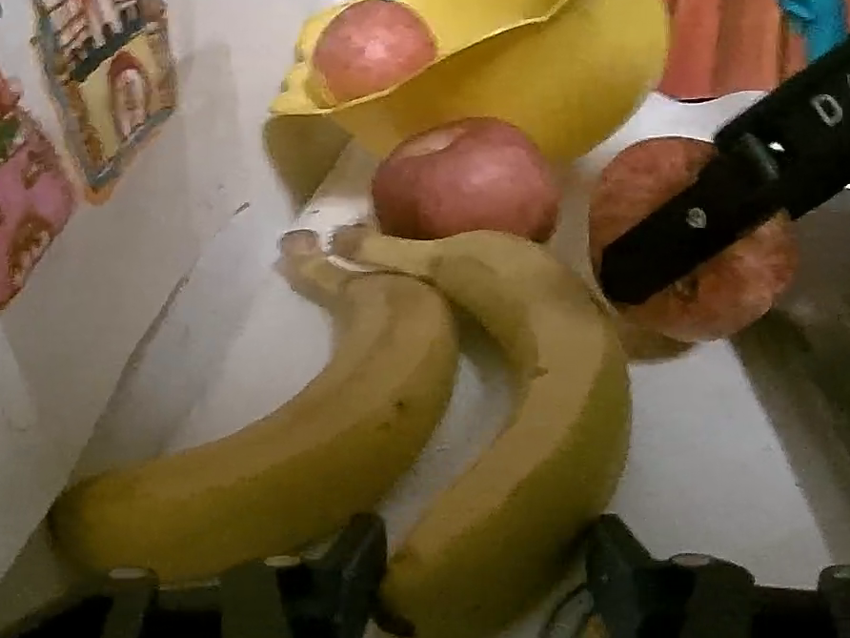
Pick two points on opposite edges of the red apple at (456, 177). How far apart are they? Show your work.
Actual size ≈ 6.7 cm
Edges: (374, 176), (557, 180)
Size in the image = √((557 - 374)² + (180 - 176)²) = 183 px
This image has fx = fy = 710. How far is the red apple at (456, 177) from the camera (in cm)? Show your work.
Depth = focal length × actual size / size in the image = 710 × 6.7 / 183 = 26.0 cm
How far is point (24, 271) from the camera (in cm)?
13.7
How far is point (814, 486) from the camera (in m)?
0.175
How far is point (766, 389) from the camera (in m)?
0.209
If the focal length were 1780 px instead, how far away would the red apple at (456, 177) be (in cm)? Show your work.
Depth = focal length × actual size / size in the image = 1780 × 6.7 / 183 = 65.2 cm
